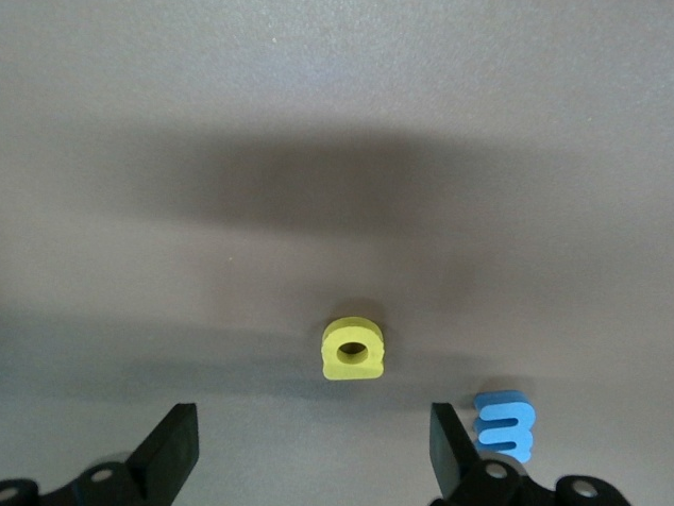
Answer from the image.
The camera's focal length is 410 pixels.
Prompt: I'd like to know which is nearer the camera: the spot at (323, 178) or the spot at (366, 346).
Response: The spot at (323, 178)

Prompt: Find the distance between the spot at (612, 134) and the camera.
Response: 13.4cm

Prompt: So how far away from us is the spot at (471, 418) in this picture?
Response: 17.9cm

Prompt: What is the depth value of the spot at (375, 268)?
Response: 15.1cm

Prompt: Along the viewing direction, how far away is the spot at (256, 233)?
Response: 14.5cm

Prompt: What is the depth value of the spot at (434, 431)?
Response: 14.0cm

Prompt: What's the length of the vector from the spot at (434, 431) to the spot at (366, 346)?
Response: 4.0cm

